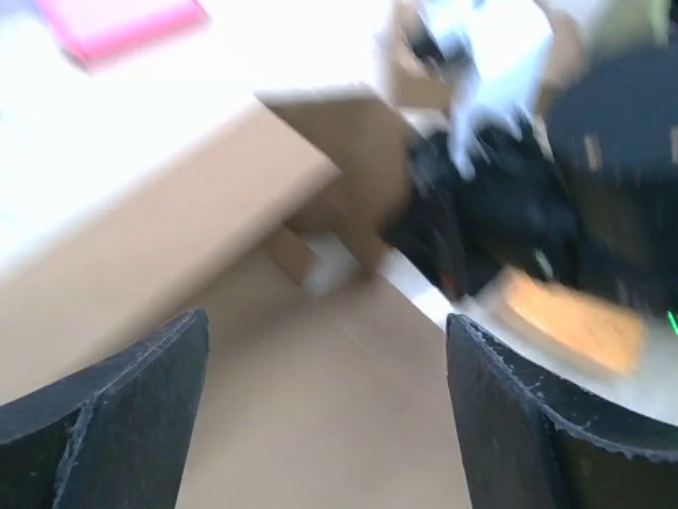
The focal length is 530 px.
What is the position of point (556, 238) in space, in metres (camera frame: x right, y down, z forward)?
(0.095, -0.007, 0.228)

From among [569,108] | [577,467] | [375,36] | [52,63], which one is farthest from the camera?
[375,36]

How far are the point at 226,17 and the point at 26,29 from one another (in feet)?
0.62

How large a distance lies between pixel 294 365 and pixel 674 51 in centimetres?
32.4

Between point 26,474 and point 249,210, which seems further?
point 249,210

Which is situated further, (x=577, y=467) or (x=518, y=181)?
(x=518, y=181)

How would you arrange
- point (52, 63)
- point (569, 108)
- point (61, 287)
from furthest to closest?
point (52, 63) → point (61, 287) → point (569, 108)

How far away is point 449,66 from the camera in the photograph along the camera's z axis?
22.8 cm

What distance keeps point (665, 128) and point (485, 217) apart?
110 mm

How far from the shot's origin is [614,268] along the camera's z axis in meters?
0.21

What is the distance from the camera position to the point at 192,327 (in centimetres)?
13.4

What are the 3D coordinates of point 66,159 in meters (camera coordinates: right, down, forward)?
(-0.237, -0.082, 0.462)

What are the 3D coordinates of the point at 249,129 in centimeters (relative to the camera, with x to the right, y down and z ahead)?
(-4.6, -6.4, 27.3)

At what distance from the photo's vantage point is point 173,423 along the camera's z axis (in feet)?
0.39

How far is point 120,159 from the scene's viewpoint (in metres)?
0.47

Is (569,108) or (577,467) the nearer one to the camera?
(577,467)

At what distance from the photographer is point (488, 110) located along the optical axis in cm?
24.5

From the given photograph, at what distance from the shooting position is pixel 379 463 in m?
0.39

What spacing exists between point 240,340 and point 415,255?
16.0 centimetres

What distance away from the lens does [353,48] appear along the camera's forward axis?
543 millimetres

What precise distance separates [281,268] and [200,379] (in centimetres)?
29.9

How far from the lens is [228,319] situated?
0.42 m

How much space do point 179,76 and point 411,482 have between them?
1.354 ft
